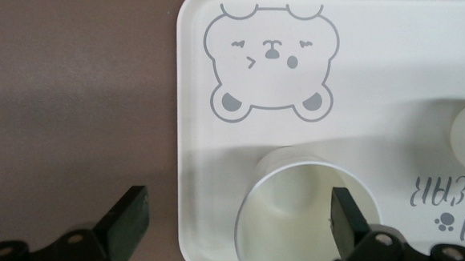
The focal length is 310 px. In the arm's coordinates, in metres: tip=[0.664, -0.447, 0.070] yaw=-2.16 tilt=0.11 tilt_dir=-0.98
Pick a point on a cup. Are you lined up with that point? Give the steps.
Cup: at (285, 183)
Going straight down, the gripper lands at: (239, 201)
Gap right in the image ≈ 0.034 m
Gap up in the image ≈ -0.012 m (measured parallel to the ground, though from here the point appears above the landing spot)
Image right, in the arm's axes = (cos(yaw), sin(yaw)) = (cos(-2.16), sin(-2.16)) = (-0.556, -0.831)
Image up, in the arm's axes = (-sin(yaw), cos(yaw)) = (0.831, -0.556)
Move = gap right × image right + gap up × image up = 0.034 × (-0.556, -0.831) + (-0.012) × (0.831, -0.556) = (-0.029, -0.022) m
Goal = tip + move = (0.664, -0.447) + (-0.029, -0.022) = (0.635, -0.469) m
Length of the move = √((-0.029)² + (-0.022)²) = 0.036 m
Lined up (within 0.02 m)? 0.036 ≥ 0.02, so no
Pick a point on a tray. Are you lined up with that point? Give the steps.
Tray: at (357, 75)
Going straight down, the gripper lands at: (239, 201)
Gap right in the image ≈ 0.090 m
Gap up in the image ≈ 0.070 m
Image right, in the arm's axes = (cos(yaw), sin(yaw)) = (cos(-2.16), sin(-2.16)) = (-0.556, -0.831)
Image up, in the arm's axes = (-sin(yaw), cos(yaw)) = (0.831, -0.556)
Move = gap right × image right + gap up × image up = 0.090 × (-0.556, -0.831) + 0.070 × (0.831, -0.556) = (0.008, -0.114) m
Goal = tip + move = (0.664, -0.447) + (0.008, -0.114) = (0.672, -0.561) m
Length of the move = √(0.008² + (-0.114)²) = 0.114 m
Lined up (within 0.02 m)? 0.114 ≥ 0.02, so no
